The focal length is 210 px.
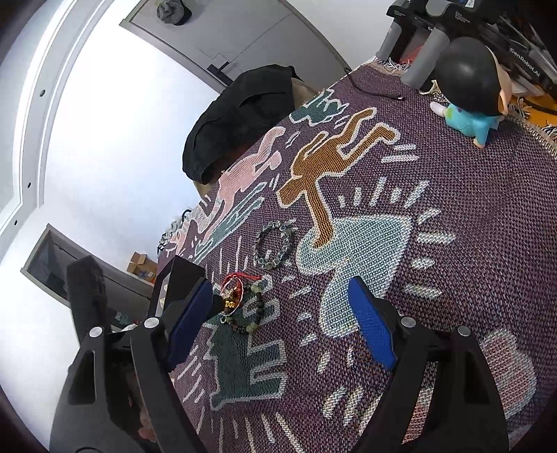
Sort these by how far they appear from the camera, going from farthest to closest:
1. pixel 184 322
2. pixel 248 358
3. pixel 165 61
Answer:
pixel 165 61, pixel 248 358, pixel 184 322

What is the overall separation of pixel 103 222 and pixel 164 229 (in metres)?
0.84

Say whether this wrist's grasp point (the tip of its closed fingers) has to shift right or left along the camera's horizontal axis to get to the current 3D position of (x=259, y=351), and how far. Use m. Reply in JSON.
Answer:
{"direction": "left", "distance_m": 0.020}

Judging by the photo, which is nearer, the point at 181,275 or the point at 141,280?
the point at 181,275

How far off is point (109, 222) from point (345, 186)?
2647 millimetres

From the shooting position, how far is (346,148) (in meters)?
0.24

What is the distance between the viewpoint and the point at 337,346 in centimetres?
13.4

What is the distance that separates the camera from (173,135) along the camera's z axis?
151.0cm

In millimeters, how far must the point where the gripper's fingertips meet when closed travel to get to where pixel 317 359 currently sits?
74

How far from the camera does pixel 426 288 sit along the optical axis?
110 mm

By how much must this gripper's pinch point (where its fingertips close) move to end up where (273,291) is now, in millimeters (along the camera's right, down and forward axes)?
(-7, 35, 85)

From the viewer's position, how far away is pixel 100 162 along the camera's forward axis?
1.47 m

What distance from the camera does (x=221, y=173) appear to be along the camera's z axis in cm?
65.5

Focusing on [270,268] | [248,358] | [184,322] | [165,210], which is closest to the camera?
[184,322]

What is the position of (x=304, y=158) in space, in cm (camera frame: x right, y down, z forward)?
(3.7, -9.5, 30.5)

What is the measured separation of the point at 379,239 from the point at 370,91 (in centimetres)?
25.7

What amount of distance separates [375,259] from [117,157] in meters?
2.16

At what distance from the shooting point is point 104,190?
1.66 m

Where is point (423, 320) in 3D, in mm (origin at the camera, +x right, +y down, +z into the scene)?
(90, 60, 100)

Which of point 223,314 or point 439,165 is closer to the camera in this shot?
point 439,165

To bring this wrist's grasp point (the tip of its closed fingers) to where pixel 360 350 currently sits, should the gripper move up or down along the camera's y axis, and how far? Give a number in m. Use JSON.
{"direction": "down", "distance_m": 0.050}

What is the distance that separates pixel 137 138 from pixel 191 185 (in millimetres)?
684

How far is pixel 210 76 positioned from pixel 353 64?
1065mm

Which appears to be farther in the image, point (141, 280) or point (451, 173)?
point (141, 280)

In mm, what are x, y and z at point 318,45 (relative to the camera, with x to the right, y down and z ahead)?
(296, -1339, 1186)

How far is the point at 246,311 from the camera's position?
0.741 feet

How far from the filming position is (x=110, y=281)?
2171 mm
